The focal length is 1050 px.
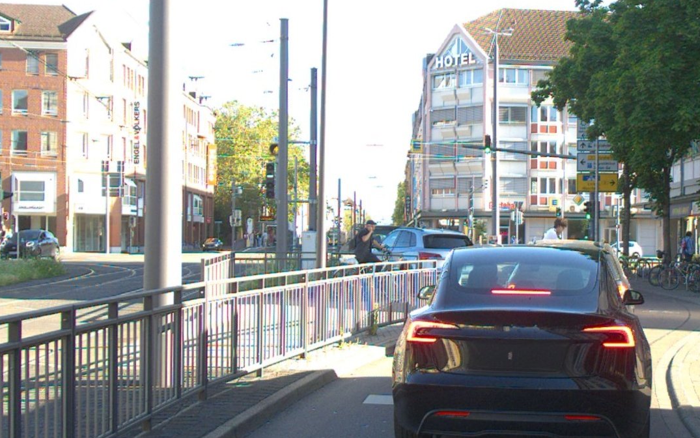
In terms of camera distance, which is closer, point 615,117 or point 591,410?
point 591,410

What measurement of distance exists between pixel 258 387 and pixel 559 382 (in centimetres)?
374

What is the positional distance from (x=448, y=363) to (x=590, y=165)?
42820 mm

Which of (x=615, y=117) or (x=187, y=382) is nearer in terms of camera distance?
(x=187, y=382)

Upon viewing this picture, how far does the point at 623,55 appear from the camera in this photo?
107 ft

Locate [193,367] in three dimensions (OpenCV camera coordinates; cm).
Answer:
(-124, 113, 855)

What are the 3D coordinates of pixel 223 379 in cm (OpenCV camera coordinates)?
(-110, 132, 926)

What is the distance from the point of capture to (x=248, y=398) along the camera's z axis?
9.13 metres

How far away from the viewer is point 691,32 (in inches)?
1052

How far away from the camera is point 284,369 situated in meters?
10.9

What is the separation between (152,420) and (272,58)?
21.5 meters

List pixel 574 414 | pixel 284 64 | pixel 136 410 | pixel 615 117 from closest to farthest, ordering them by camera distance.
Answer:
1. pixel 574 414
2. pixel 136 410
3. pixel 284 64
4. pixel 615 117

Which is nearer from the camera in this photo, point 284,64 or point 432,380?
point 432,380

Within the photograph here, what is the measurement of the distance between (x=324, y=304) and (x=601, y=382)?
603cm

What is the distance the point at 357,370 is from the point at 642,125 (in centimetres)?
1806

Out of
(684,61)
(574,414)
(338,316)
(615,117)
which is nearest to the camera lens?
(574,414)

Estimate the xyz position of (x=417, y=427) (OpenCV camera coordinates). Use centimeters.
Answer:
(46, 135, 713)

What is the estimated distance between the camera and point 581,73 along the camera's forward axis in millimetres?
36396

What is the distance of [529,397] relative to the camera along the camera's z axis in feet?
21.9

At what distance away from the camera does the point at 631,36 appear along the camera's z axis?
3350 centimetres

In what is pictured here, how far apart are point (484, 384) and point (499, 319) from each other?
0.44m

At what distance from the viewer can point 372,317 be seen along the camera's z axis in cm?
1436

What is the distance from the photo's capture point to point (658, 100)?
26.9 metres
